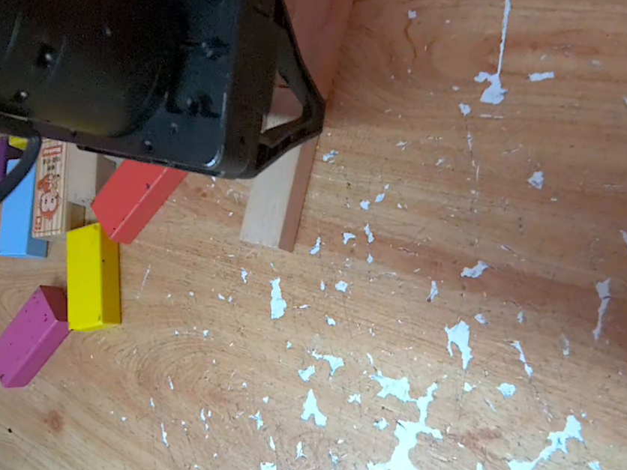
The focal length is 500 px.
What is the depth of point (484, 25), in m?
0.234
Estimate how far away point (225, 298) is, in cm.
27.7
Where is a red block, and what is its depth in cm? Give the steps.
Location: (139, 187)
Endpoints: (112, 176), (156, 212)
Apparent size = sqrt((156 - 112)^2 + (212 - 176)^2) = 57 px
Physical size ≈ 3.3 cm
Distance = focal length * physical size / apparent size = 500 * 3.3 / 57 = 28.9 cm
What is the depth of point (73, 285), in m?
0.305
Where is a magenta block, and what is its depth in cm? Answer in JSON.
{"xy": [28, 343], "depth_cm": 31.5}
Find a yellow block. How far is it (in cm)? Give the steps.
Location: (94, 255)
Endpoints: (91, 223), (95, 329)
Apparent size = sqrt((95 - 91)^2 + (329 - 223)^2) = 106 px
Physical size ≈ 6.0 cm
Distance = focal length * physical size / apparent size = 500 * 6.0 / 106 = 28.3 cm
